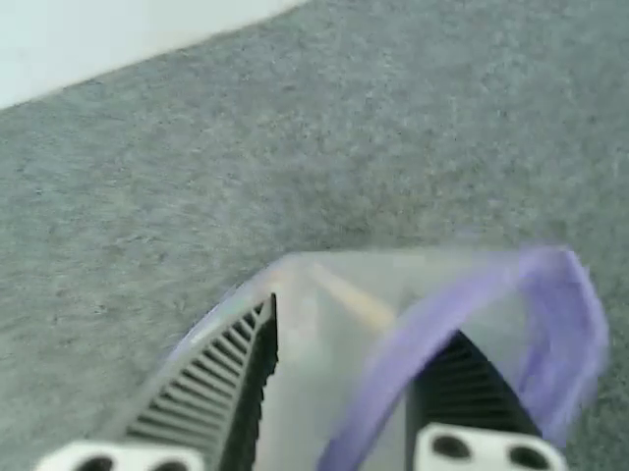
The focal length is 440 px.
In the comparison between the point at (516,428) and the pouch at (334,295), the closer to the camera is the point at (516,428).
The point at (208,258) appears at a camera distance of thirty-one centimetres.
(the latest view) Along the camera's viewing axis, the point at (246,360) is ten centimetres out.
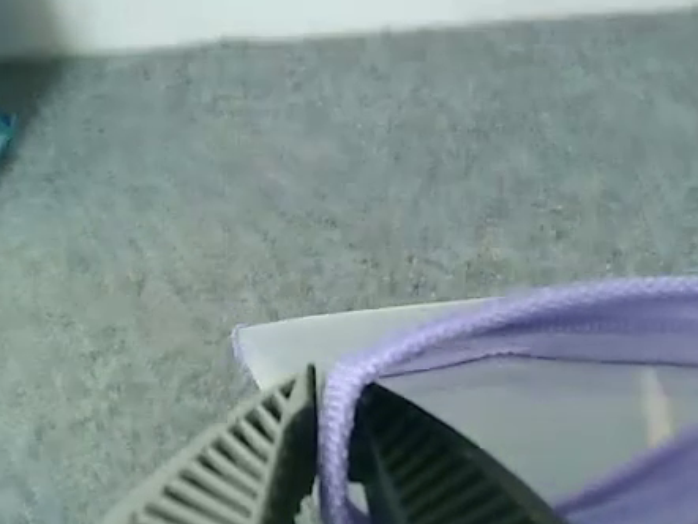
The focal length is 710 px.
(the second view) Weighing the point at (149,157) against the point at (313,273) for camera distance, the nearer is the point at (313,273).
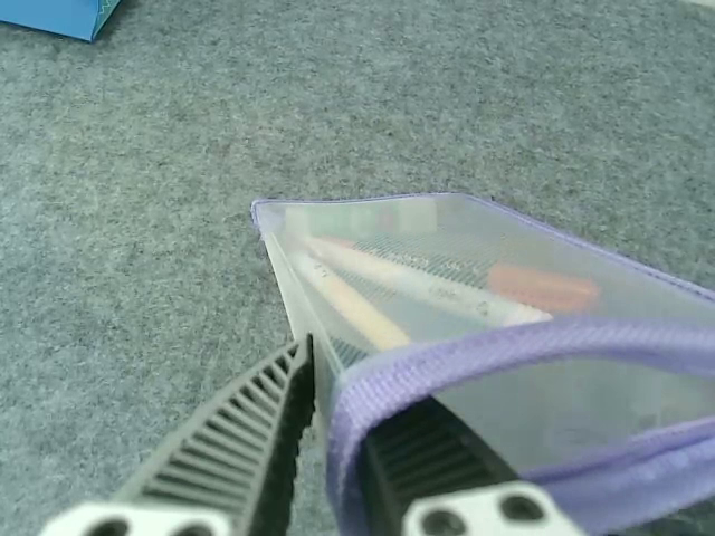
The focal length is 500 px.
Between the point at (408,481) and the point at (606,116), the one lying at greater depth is the point at (606,116).
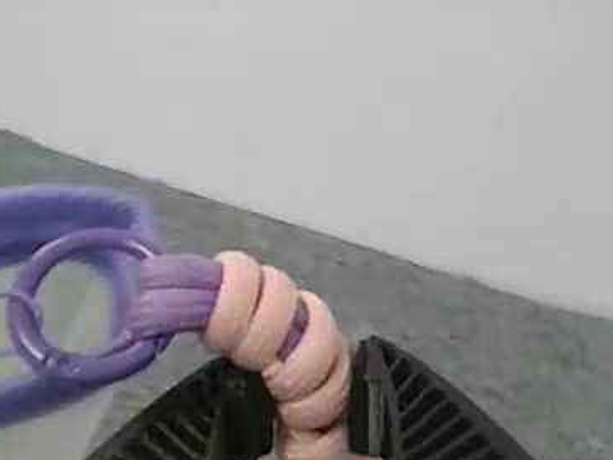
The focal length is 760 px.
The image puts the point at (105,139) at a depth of fifty-one centimetres.
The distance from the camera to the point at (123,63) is forty-eight centimetres.
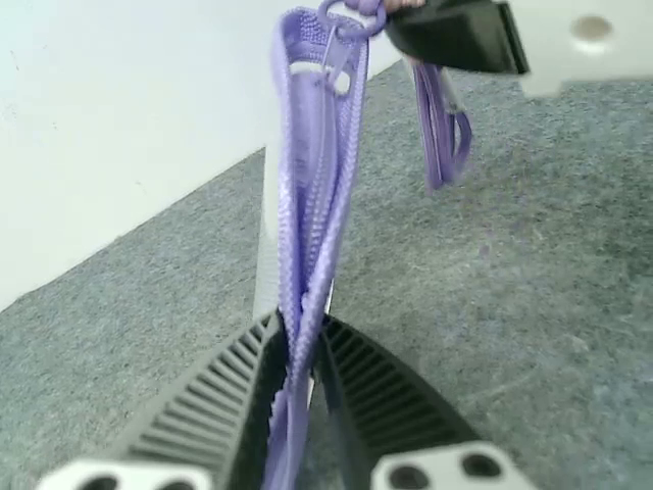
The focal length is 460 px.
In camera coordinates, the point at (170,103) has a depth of forty-seven centimetres.
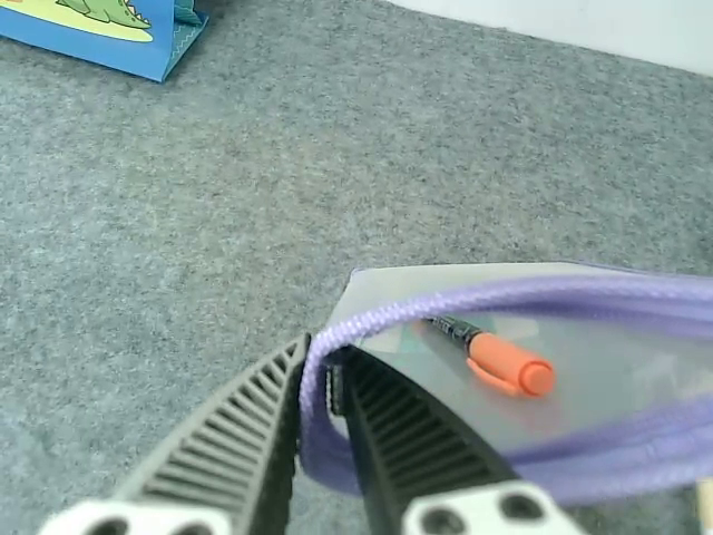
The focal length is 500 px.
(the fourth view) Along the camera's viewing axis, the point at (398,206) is forty-eight centimetres out.
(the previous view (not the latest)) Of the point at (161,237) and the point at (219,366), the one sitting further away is the point at (161,237).
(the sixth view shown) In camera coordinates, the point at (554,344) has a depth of twenty-nine centimetres.
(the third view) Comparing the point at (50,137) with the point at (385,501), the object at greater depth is the point at (50,137).
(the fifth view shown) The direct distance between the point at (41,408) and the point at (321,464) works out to twenty-three centimetres.
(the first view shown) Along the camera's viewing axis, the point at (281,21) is forty-four centimetres out.
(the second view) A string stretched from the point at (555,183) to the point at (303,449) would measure thirty-one centimetres.
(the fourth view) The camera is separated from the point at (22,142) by fifty-three centimetres.
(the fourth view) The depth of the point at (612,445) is thirty-eight centimetres.
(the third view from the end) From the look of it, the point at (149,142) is fifty centimetres from the camera.
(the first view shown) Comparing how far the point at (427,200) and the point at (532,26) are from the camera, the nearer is the point at (427,200).
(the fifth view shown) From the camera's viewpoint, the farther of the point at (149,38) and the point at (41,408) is the point at (149,38).
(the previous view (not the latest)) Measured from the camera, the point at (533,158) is thirty-eight centimetres away.
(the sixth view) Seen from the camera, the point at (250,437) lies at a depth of ten centimetres.
